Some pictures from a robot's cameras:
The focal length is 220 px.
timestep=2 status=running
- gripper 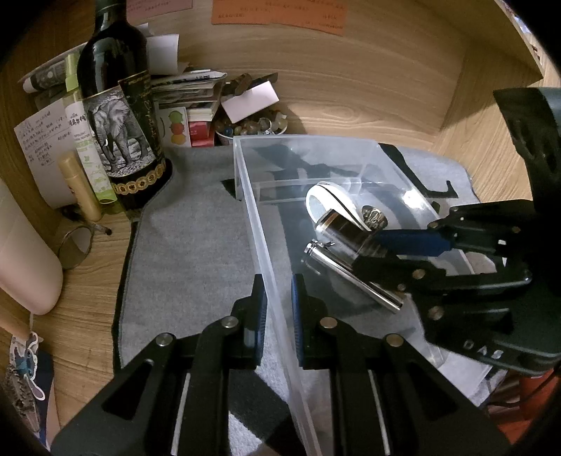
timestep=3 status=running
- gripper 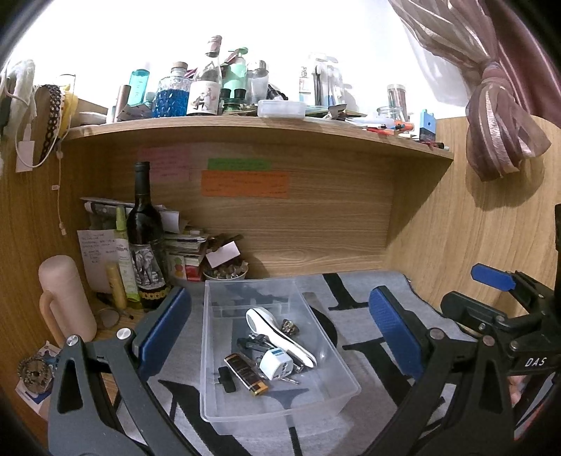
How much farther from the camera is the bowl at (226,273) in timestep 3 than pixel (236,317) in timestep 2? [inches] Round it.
15 inches.
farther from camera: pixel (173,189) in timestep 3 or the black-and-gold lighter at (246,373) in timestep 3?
Pixel (173,189) in timestep 3.
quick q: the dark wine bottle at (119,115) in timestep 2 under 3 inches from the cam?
Nope.
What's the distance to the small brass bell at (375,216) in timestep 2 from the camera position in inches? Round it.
8 inches.
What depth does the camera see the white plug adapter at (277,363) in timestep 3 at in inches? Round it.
9 inches.
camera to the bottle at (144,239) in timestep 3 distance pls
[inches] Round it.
12 inches.
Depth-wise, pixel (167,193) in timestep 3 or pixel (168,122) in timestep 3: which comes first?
Pixel (168,122) in timestep 3.
